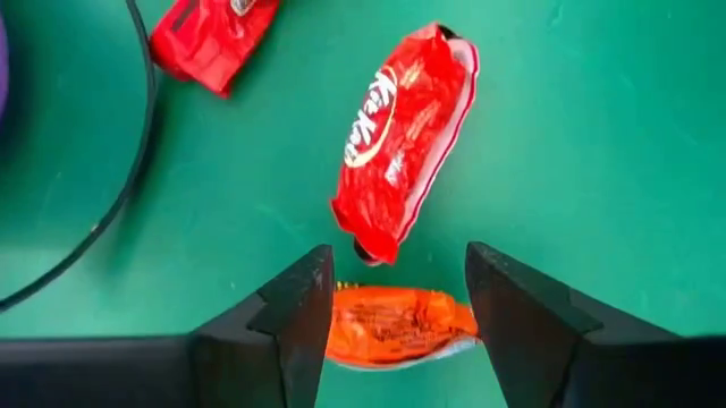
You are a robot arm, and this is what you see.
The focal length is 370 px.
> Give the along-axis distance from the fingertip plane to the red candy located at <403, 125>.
Around 0.027 m forward.
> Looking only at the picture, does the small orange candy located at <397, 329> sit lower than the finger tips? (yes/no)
Yes.
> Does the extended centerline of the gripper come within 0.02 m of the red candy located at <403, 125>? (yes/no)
no
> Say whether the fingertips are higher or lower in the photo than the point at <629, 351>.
In the photo, the fingertips appear higher than the point at <629, 351>.
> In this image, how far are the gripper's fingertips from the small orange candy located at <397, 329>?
The gap is 0.023 m.
